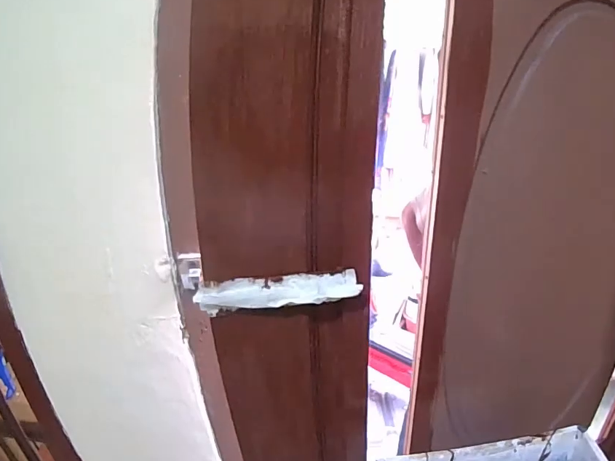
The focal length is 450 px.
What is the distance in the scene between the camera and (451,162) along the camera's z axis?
40.0cm

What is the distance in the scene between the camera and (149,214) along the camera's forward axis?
0.440 meters

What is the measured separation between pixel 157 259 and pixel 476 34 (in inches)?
14.99

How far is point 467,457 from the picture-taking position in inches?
18.13

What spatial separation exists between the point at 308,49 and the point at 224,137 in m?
0.098

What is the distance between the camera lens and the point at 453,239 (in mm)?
436

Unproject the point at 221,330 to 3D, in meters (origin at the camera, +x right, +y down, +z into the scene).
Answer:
(-0.088, 0.097, 0.433)

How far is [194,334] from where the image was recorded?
0.497 meters

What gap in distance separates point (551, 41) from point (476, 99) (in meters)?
0.102

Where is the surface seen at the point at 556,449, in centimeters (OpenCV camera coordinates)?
(30.6, 28.2, 45.5)

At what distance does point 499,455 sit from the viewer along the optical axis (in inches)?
18.08

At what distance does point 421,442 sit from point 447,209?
0.336 meters

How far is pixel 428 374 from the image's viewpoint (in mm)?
497

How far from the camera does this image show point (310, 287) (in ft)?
1.363

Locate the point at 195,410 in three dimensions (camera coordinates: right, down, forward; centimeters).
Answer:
(-15.6, 22.7, 53.9)

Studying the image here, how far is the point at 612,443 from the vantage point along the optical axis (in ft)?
2.092
